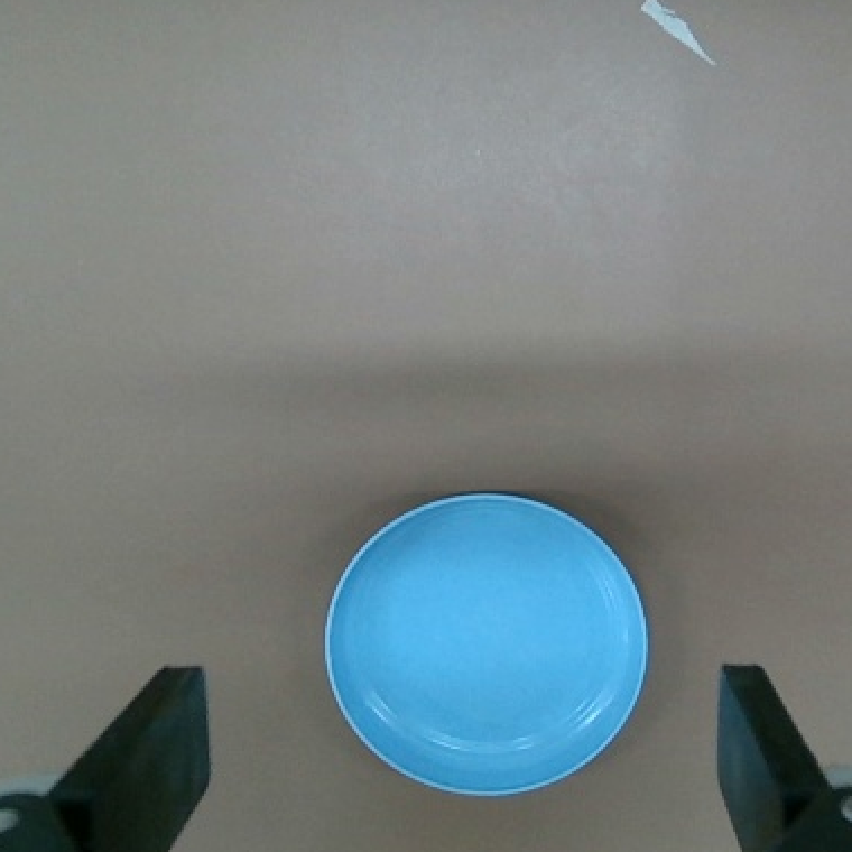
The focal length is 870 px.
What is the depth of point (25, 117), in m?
0.515
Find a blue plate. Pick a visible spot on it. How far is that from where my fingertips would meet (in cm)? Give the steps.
Where the fingertips would meet: pixel (465, 686), depth ≈ 16.4 cm
Blue plate: pixel (485, 637), depth ≈ 55.2 cm
Forward = object depth − fingertip depth = 55.2 − 16.4 = 38.8 cm
Right of the fingertips ≈ -1.2 cm
Down from the fingertips ≈ 11.6 cm
Straight-line distance = √(forward² + right² + down²) = √(38.8² + (-1.2)² + 11.6²) = 40.5 cm
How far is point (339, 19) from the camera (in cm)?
50.8
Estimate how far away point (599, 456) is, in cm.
54.3
